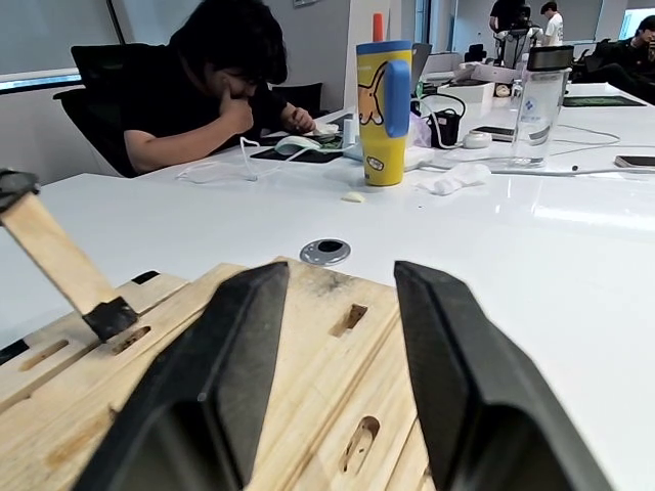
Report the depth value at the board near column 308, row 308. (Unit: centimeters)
23.6 centimeters

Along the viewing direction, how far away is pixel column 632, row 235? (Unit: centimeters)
33.0 centimeters

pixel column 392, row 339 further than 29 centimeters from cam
no

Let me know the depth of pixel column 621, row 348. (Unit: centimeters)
20.9 centimeters

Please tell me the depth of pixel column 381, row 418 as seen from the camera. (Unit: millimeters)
160 millimeters

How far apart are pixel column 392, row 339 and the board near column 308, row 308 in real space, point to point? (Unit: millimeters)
67 millimeters

